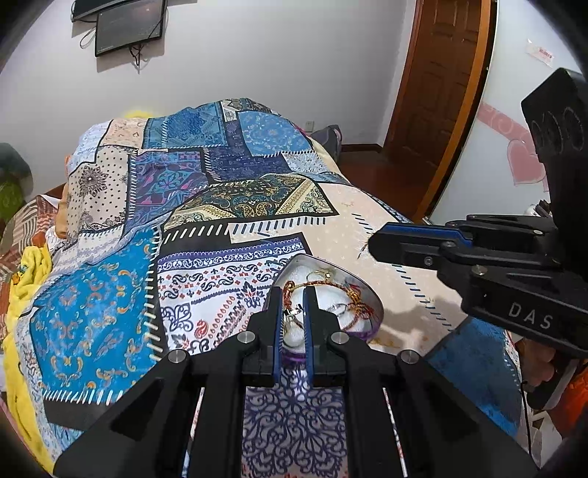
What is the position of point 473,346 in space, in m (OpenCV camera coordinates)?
(0.190, 0.116, 0.162)

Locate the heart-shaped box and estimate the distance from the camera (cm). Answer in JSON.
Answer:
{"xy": [362, 294], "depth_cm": 19.1}

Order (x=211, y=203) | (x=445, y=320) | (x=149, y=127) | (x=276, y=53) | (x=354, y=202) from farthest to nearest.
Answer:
(x=276, y=53)
(x=149, y=127)
(x=354, y=202)
(x=211, y=203)
(x=445, y=320)

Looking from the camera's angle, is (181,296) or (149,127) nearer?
(181,296)

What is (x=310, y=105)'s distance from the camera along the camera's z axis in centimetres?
149.3

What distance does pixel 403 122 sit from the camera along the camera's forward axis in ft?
5.52

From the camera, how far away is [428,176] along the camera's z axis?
62.33 inches

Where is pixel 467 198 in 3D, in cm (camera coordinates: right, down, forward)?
(87.0, -19.7, 88.1)

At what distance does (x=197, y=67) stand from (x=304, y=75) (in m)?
0.73

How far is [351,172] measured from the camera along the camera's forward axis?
1.74 metres

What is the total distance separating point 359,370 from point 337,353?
0.50 inches

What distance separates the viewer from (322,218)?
0.31 m

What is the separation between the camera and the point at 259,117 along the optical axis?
64.4 cm

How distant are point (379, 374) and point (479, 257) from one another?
0.207 feet

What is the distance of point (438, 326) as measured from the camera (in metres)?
0.20

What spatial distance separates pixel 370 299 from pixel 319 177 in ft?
0.89

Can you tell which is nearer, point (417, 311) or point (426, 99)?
point (417, 311)

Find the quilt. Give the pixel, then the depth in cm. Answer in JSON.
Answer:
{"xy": [206, 279], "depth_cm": 20.5}

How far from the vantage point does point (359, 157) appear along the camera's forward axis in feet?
6.46
